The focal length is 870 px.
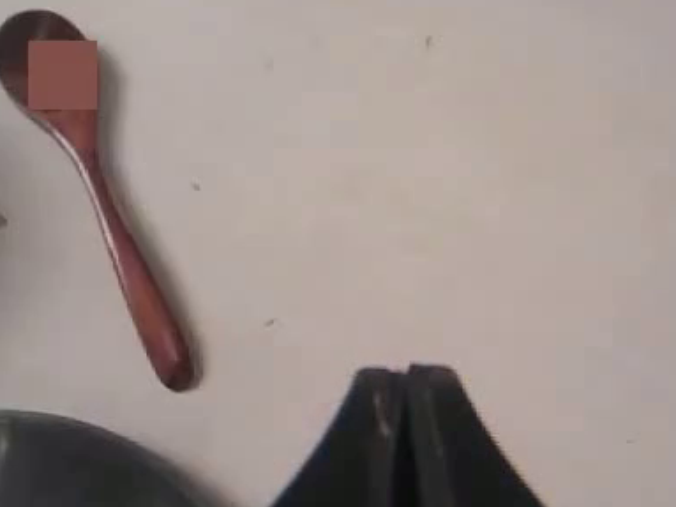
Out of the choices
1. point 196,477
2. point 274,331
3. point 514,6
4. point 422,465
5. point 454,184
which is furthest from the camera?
point 514,6

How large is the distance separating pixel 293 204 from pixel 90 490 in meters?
0.139

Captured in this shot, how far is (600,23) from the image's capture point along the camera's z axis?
0.455 m

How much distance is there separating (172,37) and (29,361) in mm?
160

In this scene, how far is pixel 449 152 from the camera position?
40.9 centimetres

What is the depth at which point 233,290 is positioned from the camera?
0.367 m

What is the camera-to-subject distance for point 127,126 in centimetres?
38.9

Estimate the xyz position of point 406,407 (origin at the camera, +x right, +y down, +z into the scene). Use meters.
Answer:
(0.008, 0.018, 0.103)

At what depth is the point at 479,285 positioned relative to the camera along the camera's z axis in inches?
15.18

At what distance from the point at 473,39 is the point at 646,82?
9.6 centimetres

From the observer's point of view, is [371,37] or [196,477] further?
[371,37]

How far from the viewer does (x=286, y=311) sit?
368 mm

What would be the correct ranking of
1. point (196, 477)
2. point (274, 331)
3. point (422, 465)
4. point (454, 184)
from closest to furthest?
point (422, 465)
point (196, 477)
point (274, 331)
point (454, 184)

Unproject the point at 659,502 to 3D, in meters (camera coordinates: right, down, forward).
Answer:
(0.133, 0.103, 0.360)

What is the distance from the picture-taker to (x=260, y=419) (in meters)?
0.349

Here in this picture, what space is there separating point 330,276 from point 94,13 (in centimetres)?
16.6

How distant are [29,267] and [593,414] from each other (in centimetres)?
24.0

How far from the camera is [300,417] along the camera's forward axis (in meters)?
0.352

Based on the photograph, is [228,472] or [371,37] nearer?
[228,472]

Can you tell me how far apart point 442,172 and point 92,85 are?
159mm

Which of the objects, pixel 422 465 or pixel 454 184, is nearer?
pixel 422 465

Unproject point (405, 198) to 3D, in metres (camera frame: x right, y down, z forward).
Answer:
(0.031, -0.025, 0.396)

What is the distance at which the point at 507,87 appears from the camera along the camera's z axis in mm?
430
